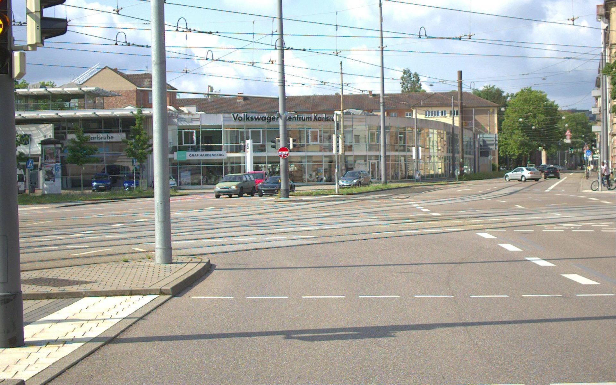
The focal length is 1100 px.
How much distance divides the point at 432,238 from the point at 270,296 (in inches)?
424

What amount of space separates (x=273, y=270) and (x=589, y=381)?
9.61 m

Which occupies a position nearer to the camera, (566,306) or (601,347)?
(601,347)

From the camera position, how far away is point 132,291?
13.3 metres

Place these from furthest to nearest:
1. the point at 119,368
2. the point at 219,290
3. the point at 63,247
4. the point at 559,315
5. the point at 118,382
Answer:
the point at 63,247, the point at 219,290, the point at 559,315, the point at 119,368, the point at 118,382

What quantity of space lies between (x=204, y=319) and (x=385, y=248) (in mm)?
10412

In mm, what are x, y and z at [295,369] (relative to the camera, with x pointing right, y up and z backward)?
(-84, -1421, -8700)

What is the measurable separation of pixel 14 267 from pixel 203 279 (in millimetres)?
4492

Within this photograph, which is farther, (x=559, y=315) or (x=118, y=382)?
(x=559, y=315)

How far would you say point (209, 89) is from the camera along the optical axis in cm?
5927

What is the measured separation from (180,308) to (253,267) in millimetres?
5464

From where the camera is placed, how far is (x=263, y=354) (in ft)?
30.9

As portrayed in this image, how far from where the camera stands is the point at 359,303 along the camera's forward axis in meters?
13.1

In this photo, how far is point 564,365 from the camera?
354 inches

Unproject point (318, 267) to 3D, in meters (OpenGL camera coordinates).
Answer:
(0.20, -1.28, -17.94)

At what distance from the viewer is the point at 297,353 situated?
30.9 feet

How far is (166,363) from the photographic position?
891 cm

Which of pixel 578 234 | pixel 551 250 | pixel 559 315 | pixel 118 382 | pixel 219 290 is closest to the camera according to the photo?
pixel 118 382

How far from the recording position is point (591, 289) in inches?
590

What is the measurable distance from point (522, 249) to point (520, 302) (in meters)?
8.13

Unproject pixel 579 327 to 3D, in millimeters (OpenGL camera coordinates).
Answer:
(2784, -1403, -11170)

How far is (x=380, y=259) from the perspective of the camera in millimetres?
19501

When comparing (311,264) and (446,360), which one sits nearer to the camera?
(446,360)
